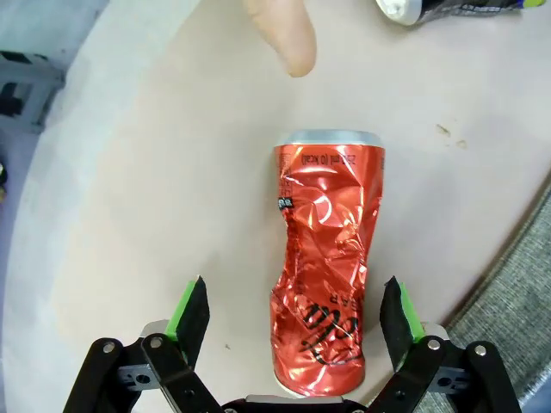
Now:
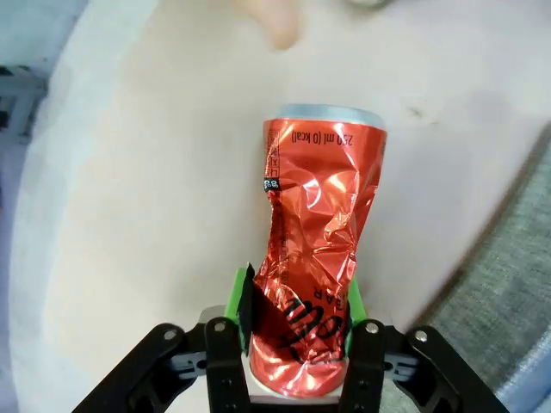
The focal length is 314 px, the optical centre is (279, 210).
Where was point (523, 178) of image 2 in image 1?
[540, 199]
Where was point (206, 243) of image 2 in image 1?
[229, 241]
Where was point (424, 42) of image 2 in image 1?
[456, 62]
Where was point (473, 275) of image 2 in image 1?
[490, 290]
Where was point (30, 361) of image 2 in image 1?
[27, 349]
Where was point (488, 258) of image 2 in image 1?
[505, 274]
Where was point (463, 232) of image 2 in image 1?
[481, 248]
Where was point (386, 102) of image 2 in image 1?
[418, 117]
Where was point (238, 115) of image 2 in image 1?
[274, 117]
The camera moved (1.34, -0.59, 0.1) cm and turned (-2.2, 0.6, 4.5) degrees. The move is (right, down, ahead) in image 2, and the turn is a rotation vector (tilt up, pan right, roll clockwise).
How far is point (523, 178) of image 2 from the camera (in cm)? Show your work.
Match in image 1: (540, 199)
Lens distortion: too large to triangulate
Depth ≈ 14.6 cm
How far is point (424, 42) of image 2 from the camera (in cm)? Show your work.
Match in image 1: (456, 62)
Lens distortion: too large to triangulate
Depth ≈ 14.3 cm
